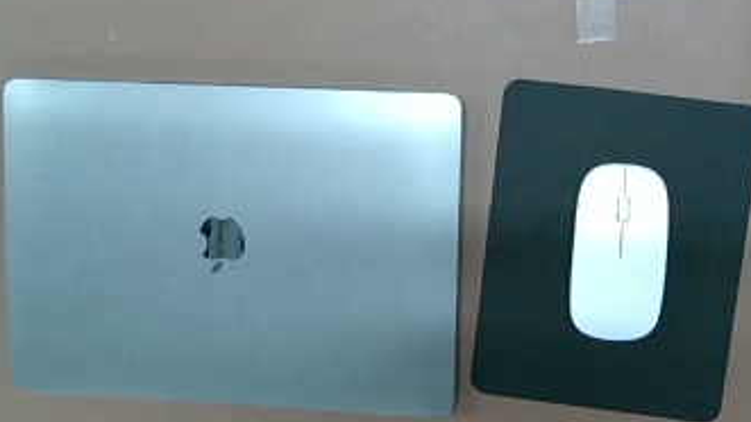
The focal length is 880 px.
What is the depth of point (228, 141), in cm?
56.1
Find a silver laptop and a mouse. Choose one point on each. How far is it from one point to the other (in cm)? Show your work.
Silver laptop: pixel (221, 241), depth ≈ 56.8 cm
Mouse: pixel (618, 234), depth ≈ 55.9 cm
Offset in the image plane ≈ 25.5 cm
Depth offset = 56.8 − 55.9 = 0.9 cm
Total distance = √(offset in the image plane² + depth offset²) = √(25.5² + 0.9²) = 25.5 cm
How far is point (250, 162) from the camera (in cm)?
56.1
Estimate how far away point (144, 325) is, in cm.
57.9
